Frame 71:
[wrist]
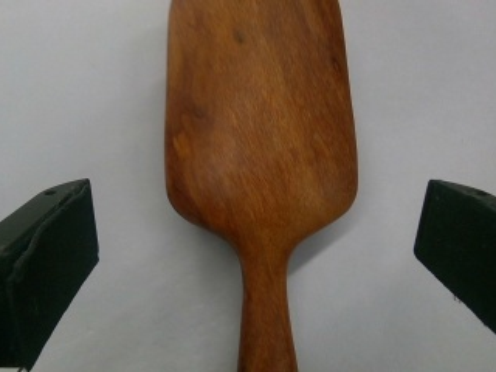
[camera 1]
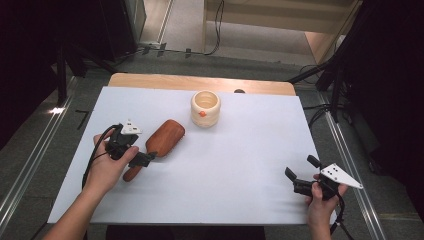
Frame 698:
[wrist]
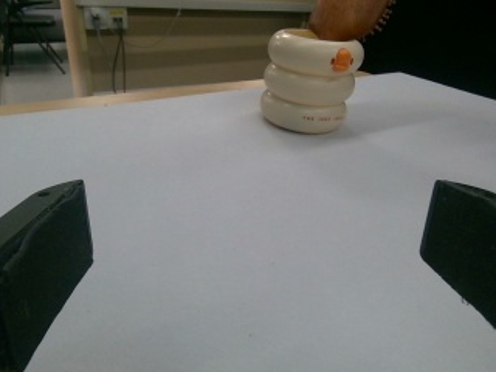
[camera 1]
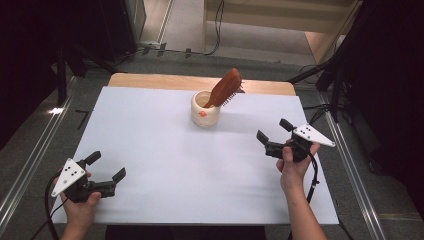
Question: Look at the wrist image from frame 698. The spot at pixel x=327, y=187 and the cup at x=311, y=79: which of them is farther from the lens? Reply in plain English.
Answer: Depth comparison of the spot at pixel x=327, y=187 and the cup at x=311, y=79: the farther is the cup at x=311, y=79.

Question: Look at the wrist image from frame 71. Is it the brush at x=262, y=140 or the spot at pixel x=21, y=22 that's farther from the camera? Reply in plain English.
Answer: Between the brush at x=262, y=140 and the spot at pixel x=21, y=22, the more distant from the lens is the spot at pixel x=21, y=22.

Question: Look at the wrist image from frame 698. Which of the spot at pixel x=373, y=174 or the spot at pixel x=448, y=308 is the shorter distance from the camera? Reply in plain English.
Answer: Looking at the spot at pixel x=373, y=174 and the spot at pixel x=448, y=308, what sits nearer the lens is the spot at pixel x=448, y=308.

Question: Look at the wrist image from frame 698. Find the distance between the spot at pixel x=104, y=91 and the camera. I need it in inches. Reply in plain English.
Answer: Measured from the camera, the spot at pixel x=104, y=91 is 60.2 inches away.

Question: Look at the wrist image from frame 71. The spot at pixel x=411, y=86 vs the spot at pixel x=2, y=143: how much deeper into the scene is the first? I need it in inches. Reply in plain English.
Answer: Subtracting the depth of the spot at pixel x=2, y=143 from that of the spot at pixel x=411, y=86 gives 1.2 inches.

